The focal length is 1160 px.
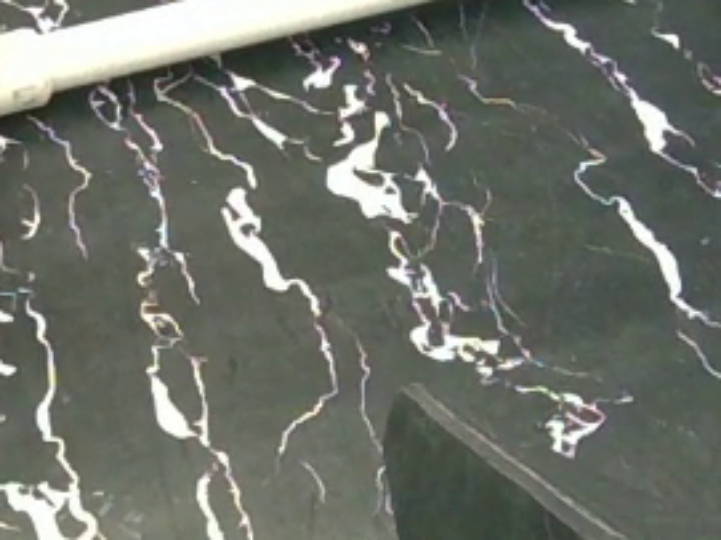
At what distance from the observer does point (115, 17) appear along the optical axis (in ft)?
1.605

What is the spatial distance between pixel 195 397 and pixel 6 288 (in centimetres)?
8.7

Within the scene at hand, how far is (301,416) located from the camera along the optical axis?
41.7 cm

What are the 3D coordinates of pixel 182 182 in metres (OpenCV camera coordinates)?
(-0.074, -0.036, 0.473)

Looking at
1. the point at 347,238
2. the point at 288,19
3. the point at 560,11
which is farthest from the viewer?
the point at 560,11

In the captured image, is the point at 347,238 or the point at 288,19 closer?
the point at 347,238

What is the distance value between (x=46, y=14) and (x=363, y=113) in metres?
0.155

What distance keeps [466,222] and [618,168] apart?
0.070 meters

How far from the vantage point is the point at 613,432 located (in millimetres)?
430

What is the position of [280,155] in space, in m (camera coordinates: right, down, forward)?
(-0.035, -0.048, 0.487)

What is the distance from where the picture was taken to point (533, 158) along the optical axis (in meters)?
0.503

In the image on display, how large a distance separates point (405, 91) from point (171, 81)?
0.101 meters

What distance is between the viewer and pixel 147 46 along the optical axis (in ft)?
1.608

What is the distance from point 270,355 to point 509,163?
0.137 metres

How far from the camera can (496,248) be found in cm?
47.3

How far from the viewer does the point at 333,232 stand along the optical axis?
46.7 cm

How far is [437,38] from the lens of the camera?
21.20 inches

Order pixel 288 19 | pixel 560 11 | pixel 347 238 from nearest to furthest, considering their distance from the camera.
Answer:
pixel 347 238 < pixel 288 19 < pixel 560 11

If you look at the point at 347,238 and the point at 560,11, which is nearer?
the point at 347,238

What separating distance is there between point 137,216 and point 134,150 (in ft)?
0.120

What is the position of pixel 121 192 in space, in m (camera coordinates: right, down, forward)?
(-0.098, -0.032, 0.465)

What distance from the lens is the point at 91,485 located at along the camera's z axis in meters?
0.389

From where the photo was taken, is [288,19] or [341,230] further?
[288,19]
